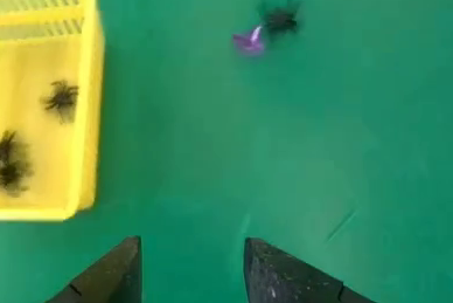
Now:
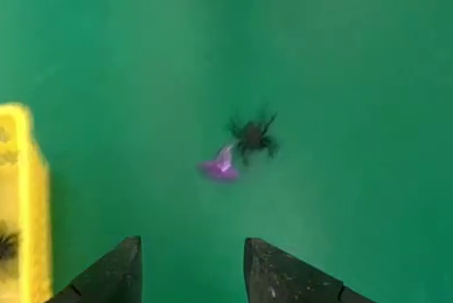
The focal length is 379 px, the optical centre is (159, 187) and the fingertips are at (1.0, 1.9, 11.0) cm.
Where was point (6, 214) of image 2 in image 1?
[67, 76]
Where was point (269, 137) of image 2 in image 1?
[294, 20]
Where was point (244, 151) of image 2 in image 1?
[271, 31]
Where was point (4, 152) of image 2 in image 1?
[72, 18]
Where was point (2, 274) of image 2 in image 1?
[60, 117]
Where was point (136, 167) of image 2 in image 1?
[177, 42]
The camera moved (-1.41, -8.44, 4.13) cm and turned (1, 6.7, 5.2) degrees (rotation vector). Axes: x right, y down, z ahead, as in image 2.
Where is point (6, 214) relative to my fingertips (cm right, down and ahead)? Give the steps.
Same point in image 1: (67, 76)
Lens distortion: small
Without the rotation = (67, 76) rotated by (-1, -6.7, -5.2) degrees = (9, 90)
Disparity in y = 90 - 214 = -124 px
Pixels from centre = 90 - 187 = -97 px
Depth = (focal length · move down - pixels from centre · move ahead) / disparity = (379 · (-8.44) - (-97) · 4.13) / (-124) = (-3198.76 - (-400.61)) / (-124) = -2798.15 / (-124) = 22.6 cm
Right of the camera = (x - centre x) · depth / focal length = (6 - 159) · 22.6 / 379 = -9.1 cm
Down from the camera = (y - centre y) · depth / focal length = (214 - 187) · 22.6 / 379 = 1.6 cm
Offset = (right, down, depth) - fingertips = (-9.1, 1.6, 22.6) - (1.0, 1.9, 11.0) = (-10.1, -0.3, 11.6) cm
Is that point where the fingertips would close? no
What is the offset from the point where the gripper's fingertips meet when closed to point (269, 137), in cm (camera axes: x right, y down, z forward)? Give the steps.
Same point in image 1: (294, 20)
Lens distortion: small
Without the rotation = (294, 20) rotated by (-1, -6.7, -5.2) degrees = (231, 24)
Disparity in y = 24 - 137 = -113 px
Pixels from centre = 24 - 187 = -163 px
Depth = (focal length · move down - pixels from centre · move ahead) / disparity = (379 · (-8.44) - (-163) · 4.13) / (-113) = (-3198.76 - (-673.19)) / (-113) = -2525.57 / (-113) = 22.4 cm
Right of the camera = (x - centre x) · depth / focal length = (269 - 159) · 22.4 / 379 = 6.5 cm
Down from the camera = (y - centre y) · depth / focal length = (137 - 187) · 22.4 / 379 = -3.0 cm
Offset = (right, down, depth) - fingertips = (6.5, -3.0, 22.4) - (1.0, 1.9, 11.0) = (5.5, -4.9, 11.4) cm
Is that point where the fingertips would close? no
